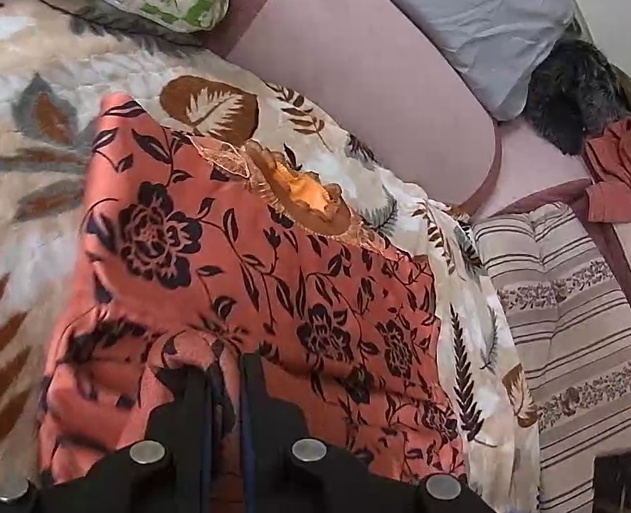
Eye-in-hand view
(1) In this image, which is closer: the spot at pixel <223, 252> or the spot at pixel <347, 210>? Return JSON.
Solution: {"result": "spot at pixel <223, 252>"}
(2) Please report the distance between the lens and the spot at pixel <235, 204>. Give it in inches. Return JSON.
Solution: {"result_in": 14.0}
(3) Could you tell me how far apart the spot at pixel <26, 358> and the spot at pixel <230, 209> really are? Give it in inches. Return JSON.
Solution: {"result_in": 8.0}
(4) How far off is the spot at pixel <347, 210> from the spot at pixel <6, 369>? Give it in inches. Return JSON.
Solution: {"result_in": 16.7}
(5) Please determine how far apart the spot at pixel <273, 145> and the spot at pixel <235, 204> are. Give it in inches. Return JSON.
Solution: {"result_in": 6.8}
